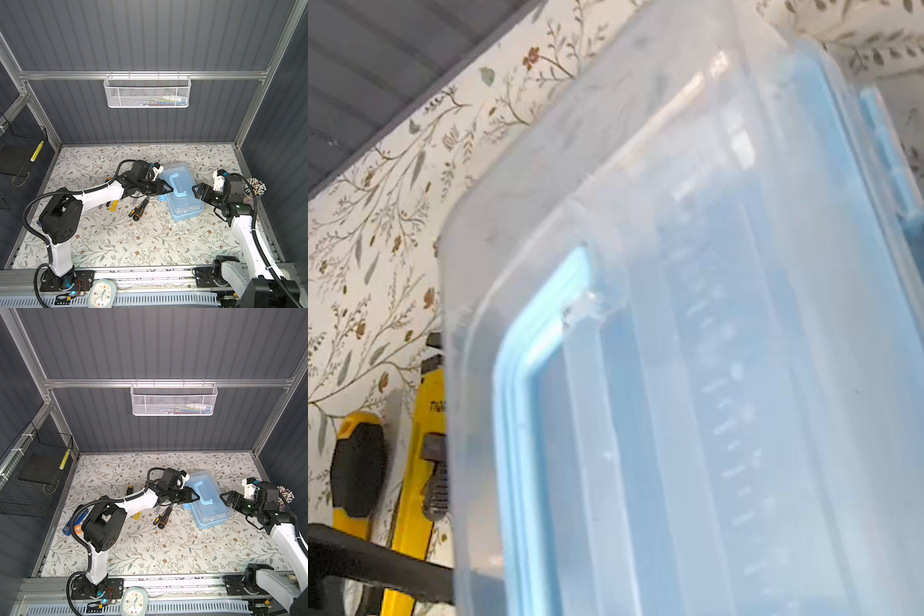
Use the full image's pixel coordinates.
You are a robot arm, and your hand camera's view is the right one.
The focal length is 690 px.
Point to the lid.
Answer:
[769, 450]

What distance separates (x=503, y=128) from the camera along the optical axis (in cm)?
55.3

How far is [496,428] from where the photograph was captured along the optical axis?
0.738 ft

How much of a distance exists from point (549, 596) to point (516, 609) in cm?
1.1

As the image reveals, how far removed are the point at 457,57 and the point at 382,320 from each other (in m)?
0.236

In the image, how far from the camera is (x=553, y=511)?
20.4 centimetres

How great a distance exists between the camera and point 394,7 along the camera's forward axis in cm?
65.0

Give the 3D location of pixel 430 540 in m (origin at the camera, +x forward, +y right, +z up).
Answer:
(0.470, -0.116, -0.144)

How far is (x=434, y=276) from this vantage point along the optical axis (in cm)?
56.8

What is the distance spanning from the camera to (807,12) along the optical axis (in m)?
0.353

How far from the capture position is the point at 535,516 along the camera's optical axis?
204 mm

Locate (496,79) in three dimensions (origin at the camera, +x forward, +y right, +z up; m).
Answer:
(0.581, -0.082, 0.156)

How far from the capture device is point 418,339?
559 millimetres
